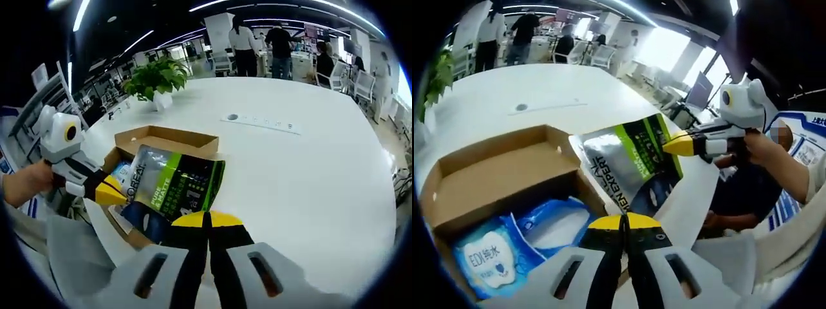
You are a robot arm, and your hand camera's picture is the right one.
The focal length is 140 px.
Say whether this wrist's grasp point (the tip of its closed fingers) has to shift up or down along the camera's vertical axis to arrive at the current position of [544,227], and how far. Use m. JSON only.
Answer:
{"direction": "down", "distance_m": 0.049}

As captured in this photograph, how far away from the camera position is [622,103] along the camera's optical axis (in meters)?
0.616

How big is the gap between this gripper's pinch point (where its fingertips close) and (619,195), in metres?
0.012

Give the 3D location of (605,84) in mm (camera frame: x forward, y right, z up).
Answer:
(727, -114, 411)

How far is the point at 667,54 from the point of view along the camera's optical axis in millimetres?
3706

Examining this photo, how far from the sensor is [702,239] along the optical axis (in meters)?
0.261

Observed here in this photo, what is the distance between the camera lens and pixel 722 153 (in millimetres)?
155

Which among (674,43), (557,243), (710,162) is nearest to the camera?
(557,243)

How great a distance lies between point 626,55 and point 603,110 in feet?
10.660

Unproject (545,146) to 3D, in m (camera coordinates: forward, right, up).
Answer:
(0.243, -0.161, 0.014)

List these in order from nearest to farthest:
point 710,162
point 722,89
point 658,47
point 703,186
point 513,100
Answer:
point 722,89
point 513,100
point 703,186
point 710,162
point 658,47

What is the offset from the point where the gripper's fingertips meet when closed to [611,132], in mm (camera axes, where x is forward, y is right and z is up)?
(25, -12, 74)

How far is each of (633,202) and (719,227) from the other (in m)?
0.736

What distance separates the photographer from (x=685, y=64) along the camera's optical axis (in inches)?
139.62

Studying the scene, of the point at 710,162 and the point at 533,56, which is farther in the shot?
the point at 533,56

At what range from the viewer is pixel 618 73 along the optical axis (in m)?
3.263

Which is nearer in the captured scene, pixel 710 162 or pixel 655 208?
pixel 655 208

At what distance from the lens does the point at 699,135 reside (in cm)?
17.5

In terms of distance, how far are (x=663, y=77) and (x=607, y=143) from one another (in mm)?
4655

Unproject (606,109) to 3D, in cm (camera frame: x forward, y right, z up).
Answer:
(50.7, -7.3, 17.0)

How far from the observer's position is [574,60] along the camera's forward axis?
202.2 centimetres

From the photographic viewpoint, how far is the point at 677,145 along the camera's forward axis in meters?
0.184

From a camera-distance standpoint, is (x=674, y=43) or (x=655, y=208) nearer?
(x=655, y=208)

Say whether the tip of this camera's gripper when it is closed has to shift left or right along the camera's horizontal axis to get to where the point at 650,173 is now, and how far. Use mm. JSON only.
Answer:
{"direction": "right", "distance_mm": 35}

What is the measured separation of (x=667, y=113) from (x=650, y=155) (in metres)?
2.291

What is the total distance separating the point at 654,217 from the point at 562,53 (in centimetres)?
266.4

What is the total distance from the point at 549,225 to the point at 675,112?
995 millimetres
